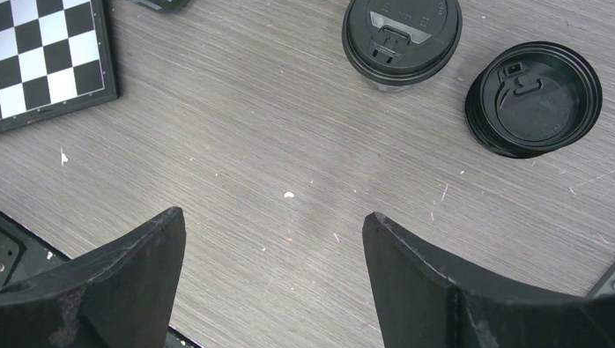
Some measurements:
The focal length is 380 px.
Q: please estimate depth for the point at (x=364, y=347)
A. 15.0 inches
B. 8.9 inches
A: A
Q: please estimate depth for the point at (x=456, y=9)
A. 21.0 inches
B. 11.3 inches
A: B
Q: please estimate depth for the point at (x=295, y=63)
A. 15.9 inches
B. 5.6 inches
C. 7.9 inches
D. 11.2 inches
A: A
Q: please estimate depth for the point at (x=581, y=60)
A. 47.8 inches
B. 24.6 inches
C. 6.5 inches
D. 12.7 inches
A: D
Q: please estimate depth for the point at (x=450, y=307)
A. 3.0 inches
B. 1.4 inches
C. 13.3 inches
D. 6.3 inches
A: A
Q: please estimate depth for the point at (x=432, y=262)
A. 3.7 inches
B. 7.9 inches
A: A
